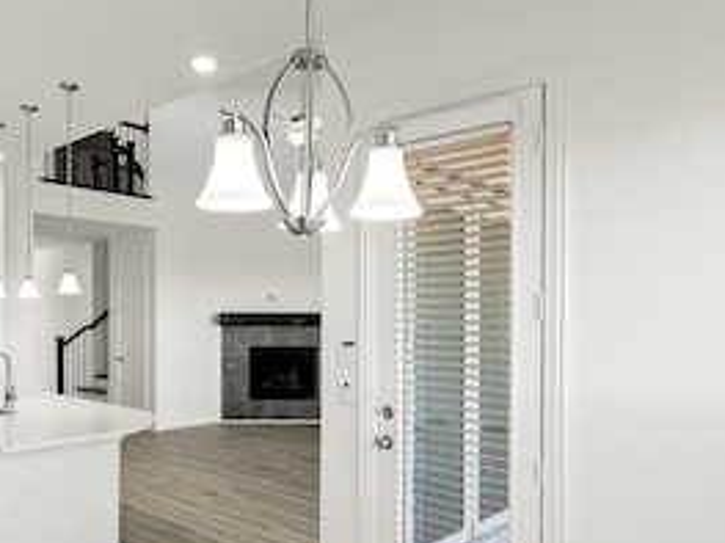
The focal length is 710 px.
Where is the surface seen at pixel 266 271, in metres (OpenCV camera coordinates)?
(-1.39, 0.05, 9.79)

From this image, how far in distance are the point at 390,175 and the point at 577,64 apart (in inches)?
51.7

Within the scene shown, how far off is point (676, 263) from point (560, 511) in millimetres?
968

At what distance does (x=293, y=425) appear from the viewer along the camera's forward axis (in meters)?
9.27

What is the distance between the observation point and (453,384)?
2.97 m

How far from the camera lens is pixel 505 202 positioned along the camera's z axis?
2.88 metres

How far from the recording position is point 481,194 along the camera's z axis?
116 inches

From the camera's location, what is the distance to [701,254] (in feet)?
7.83

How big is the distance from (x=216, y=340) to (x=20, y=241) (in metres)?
3.30

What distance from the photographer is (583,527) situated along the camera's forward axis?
256 centimetres

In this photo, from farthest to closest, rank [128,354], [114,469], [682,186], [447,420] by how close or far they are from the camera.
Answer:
[128,354] → [114,469] → [447,420] → [682,186]

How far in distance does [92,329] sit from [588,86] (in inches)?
345

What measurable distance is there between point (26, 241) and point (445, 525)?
5184 mm

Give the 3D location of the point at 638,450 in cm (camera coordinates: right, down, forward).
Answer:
(93, 63, 247)

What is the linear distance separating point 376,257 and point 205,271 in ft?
20.8

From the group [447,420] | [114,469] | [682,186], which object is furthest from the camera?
[114,469]

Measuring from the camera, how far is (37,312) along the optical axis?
9437mm

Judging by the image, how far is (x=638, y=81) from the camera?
256 centimetres

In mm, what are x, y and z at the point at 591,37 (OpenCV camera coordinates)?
(793, -814, 2683)

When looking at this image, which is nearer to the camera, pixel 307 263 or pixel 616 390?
pixel 616 390

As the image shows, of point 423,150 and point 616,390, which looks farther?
point 423,150

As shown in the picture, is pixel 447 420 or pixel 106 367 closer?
pixel 447 420

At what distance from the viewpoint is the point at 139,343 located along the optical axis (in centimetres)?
887
